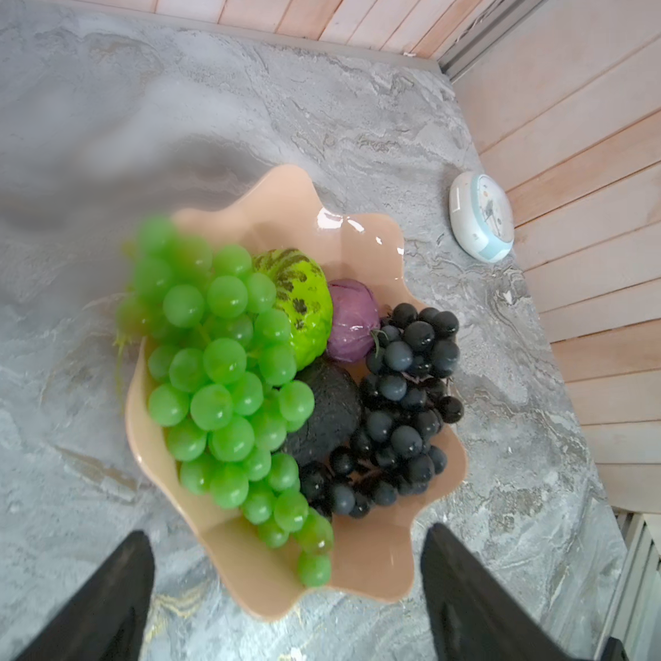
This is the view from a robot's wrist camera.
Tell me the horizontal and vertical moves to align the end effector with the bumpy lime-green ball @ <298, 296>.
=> 0.9 centimeters right / 0.6 centimeters up.
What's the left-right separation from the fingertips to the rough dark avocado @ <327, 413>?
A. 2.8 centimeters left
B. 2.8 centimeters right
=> B
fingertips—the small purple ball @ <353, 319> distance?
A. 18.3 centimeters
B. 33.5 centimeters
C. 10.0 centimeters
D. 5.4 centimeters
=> A
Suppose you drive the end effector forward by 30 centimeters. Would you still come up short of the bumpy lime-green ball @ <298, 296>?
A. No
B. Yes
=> A
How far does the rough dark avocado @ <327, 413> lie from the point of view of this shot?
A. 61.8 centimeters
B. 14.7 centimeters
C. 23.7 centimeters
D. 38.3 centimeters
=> C
